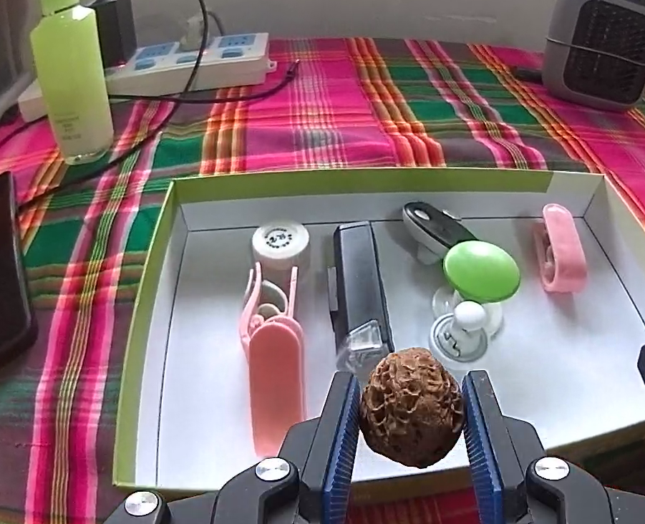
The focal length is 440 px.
Query: Which of these is closer to the viewer: the power strip seen at 238,66 or the pink case seen at 562,248?
Result: pink case
Query: Does the camera see the brown walnut seen at 411,406 at a greater distance than the green bottle seen at 71,73?
Result: no
Query: The pink clip seen at 272,359 nearer to the lens than the green-rimmed white box seen at 145,316?
Result: yes
Query: How far apart are the pink clip seen at 272,359 and the green bottle seen at 71,73 in real space, point to point? Give it in inches.
Result: 9.6
Query: Where along the depth axis is the grey heater seen at 603,44, counting from the camera? Give it in inches.
Result: 12.2
Query: Between the green-rimmed white box seen at 145,316 and the pink case seen at 562,248, what's the distance? Give it in inches.
Result: 7.5
Query: Quick check: how far is the brown walnut seen at 411,406 from the spot at pixel 412,361? Give it in inches.
Result: 0.5
Query: Pick the nearer of the spot at pixel 577,64 and the spot at pixel 459,154.
Result: spot at pixel 459,154
